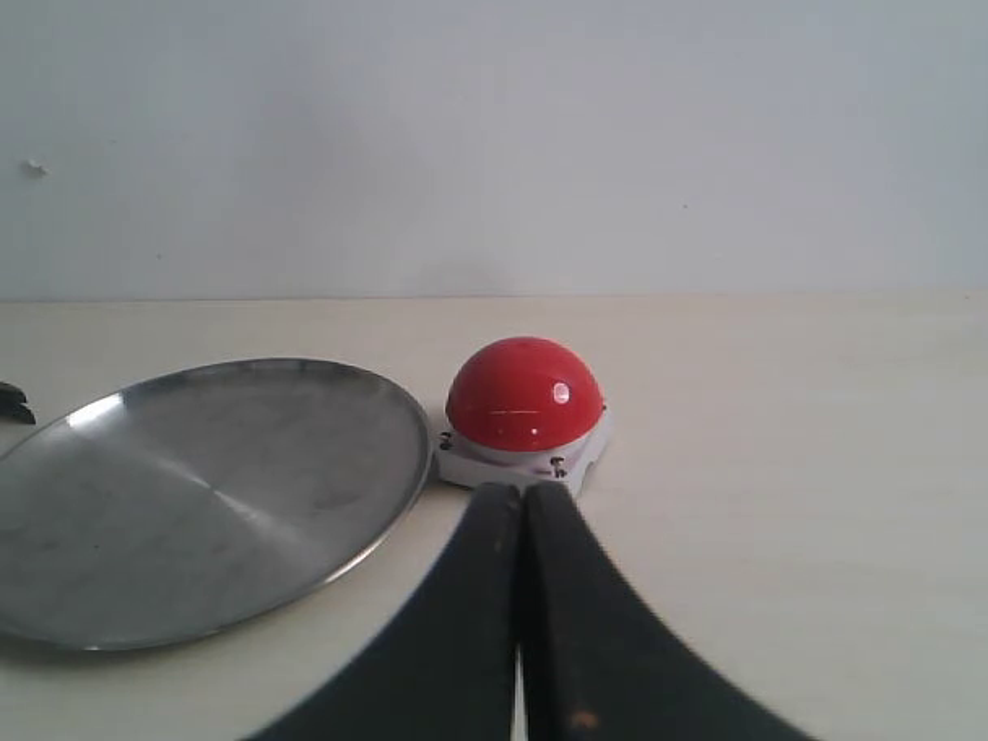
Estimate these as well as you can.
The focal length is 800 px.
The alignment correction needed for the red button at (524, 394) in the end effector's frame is 0.8 cm right and 12.4 cm down.
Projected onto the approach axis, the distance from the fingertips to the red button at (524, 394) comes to 30.7 cm.
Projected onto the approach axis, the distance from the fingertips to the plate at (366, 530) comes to 26.8 cm.
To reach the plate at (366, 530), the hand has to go left.
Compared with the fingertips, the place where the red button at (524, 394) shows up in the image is higher.
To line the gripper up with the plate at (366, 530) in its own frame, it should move 7.8 cm left and 18.6 cm down.
